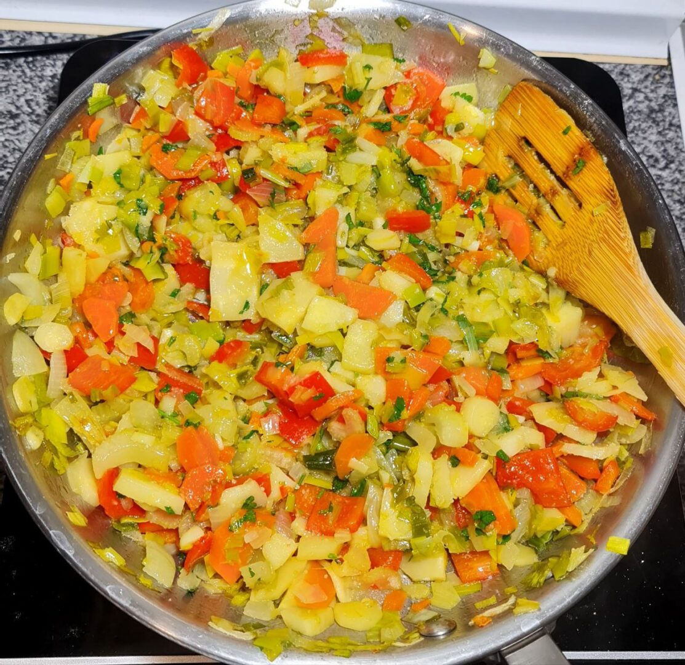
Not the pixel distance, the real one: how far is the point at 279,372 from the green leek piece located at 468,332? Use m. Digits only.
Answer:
0.082
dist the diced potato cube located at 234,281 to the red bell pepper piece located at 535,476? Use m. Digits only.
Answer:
0.147
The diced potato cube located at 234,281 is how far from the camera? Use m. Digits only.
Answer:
0.408
